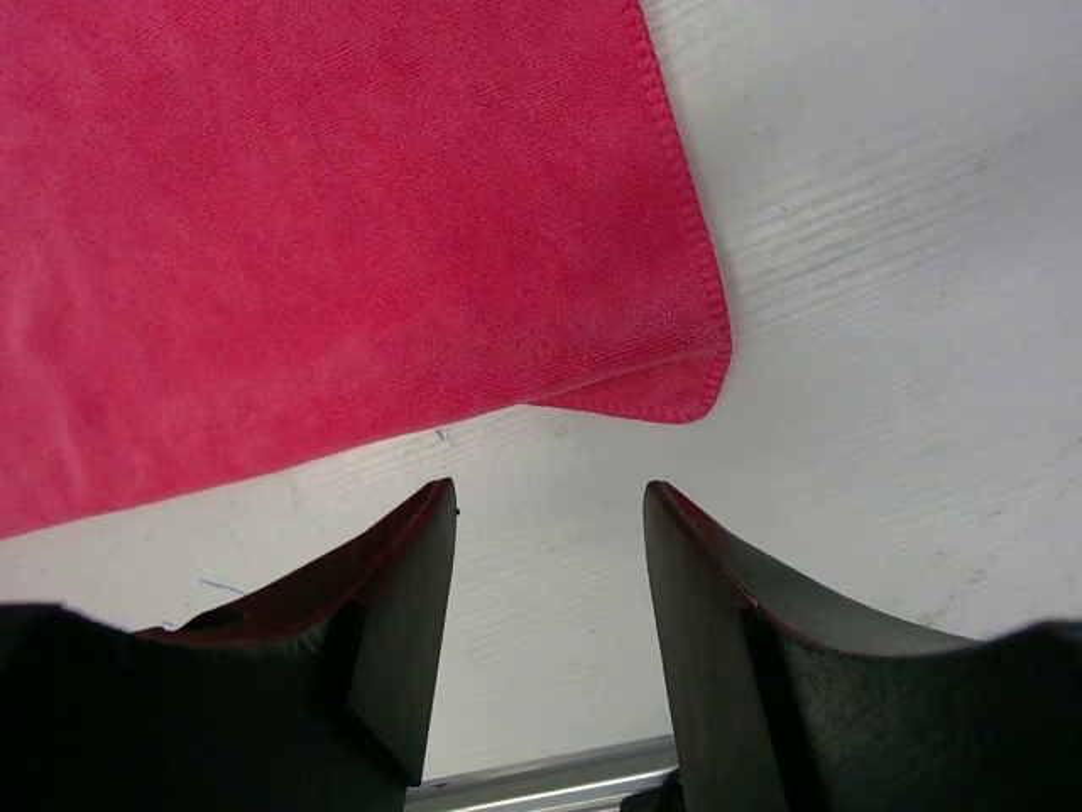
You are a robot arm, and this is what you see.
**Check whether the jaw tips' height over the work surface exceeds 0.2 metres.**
No

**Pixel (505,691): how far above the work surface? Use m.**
Relative to the work surface, the height of pixel (505,691) is 0.000 metres.

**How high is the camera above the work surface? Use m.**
The camera is 0.199 metres above the work surface.

